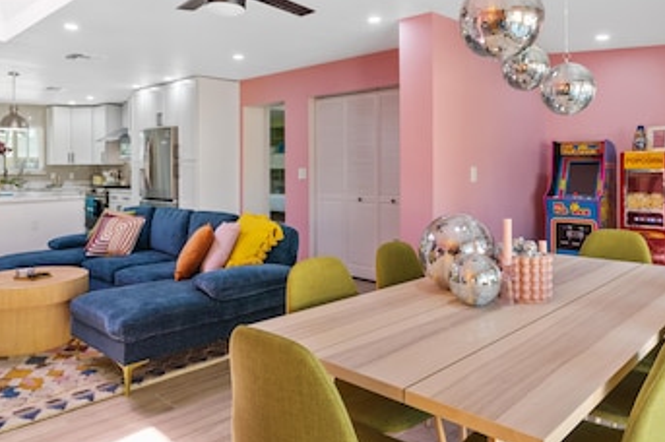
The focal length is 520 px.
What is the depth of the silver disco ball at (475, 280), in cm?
191.5
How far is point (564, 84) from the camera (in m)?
2.53
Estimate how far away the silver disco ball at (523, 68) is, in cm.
246.1
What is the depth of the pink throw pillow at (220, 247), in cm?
370.5
